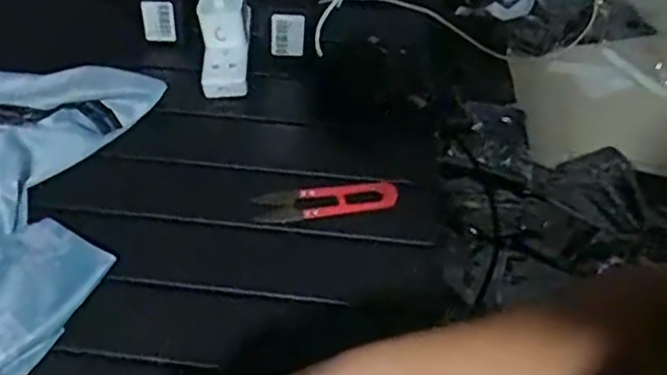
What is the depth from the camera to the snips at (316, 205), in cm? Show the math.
Opposite edges: (255, 205), (397, 188)
Real span across the line of sight ≈ 11.8 cm
Span in pixels = √((397 − 255)² + (205 − 188)²) = 143 px
Focal length ≈ 670 px
Depth = focal length × real span / span in pixels = 670 × 11.8 / 143 = 55.3 cm
